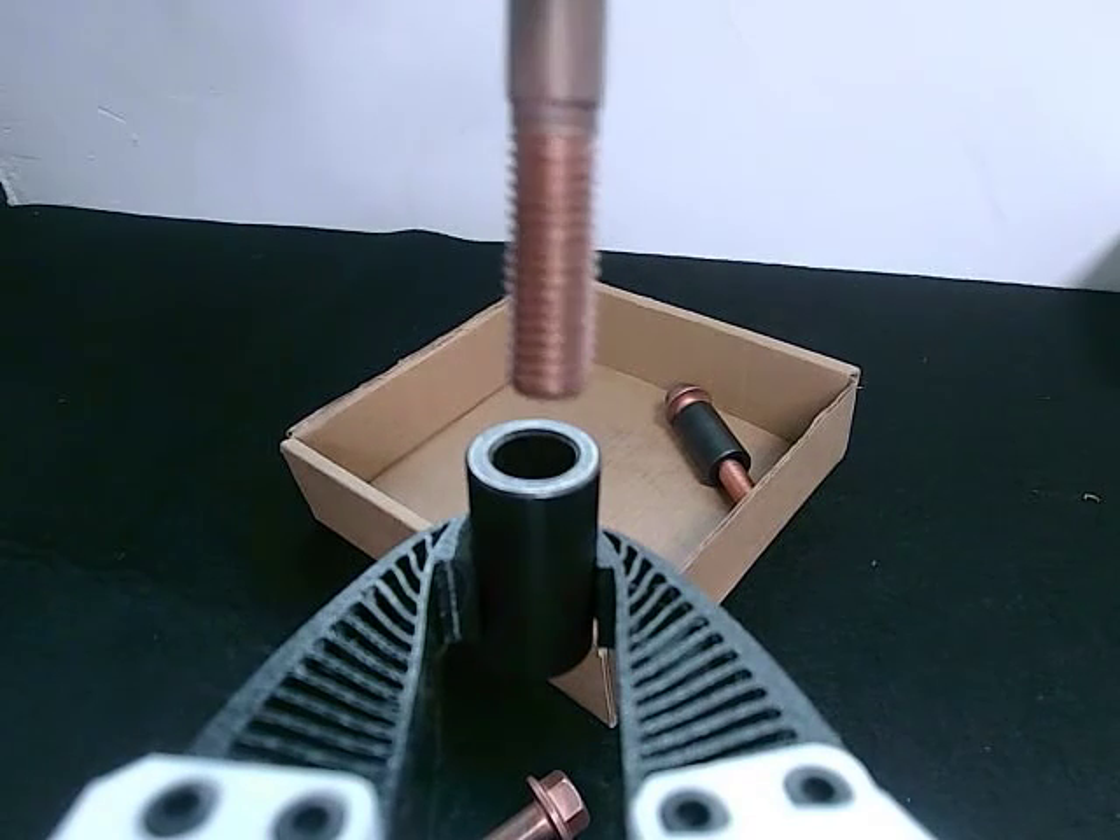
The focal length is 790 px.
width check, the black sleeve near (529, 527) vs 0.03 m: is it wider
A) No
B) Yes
A
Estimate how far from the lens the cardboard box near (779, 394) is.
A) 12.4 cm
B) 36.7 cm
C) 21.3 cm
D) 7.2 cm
B
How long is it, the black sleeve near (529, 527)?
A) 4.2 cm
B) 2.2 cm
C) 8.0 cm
A
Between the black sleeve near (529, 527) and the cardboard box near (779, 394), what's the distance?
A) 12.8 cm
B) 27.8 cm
B
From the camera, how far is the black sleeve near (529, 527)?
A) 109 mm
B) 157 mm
A
